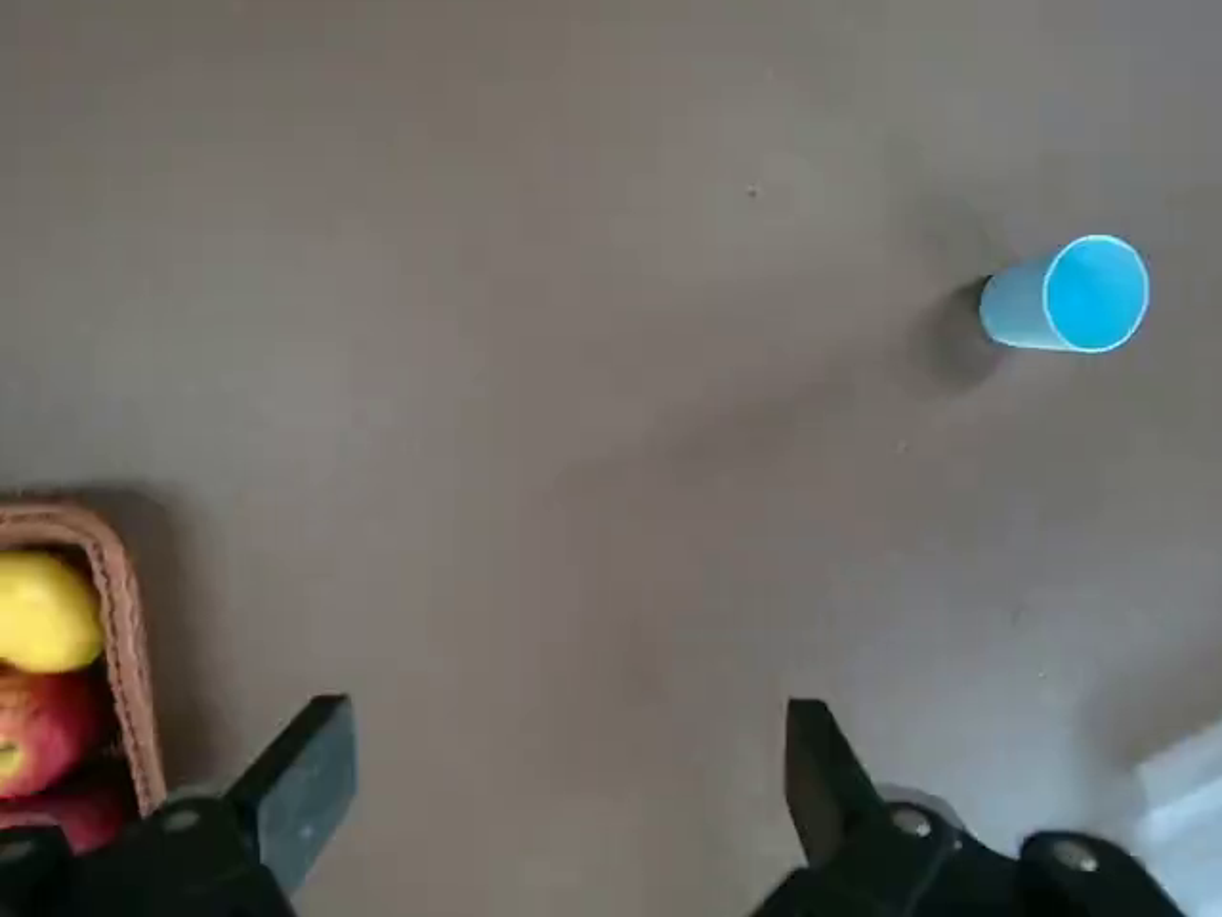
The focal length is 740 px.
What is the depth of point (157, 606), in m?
0.50
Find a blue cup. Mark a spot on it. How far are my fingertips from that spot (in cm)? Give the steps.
Where the fingertips would meet: at (575, 709), depth ≈ 15.6 cm
Blue cup: at (1079, 300), depth ≈ 50.6 cm
Forward = object depth - fingertip depth = 50.6 - 15.6 = 35.0 cm
Right of the fingertips ≈ 32.9 cm
Down from the fingertips ≈ -16.7 cm
Straight-line distance = sqrt(forward^2 + right^2 + down^2) = sqrt(35.0^2 + 32.9^2 + (-16.7)^2) = 50.9 cm
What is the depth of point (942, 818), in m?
0.10
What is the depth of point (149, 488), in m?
0.48
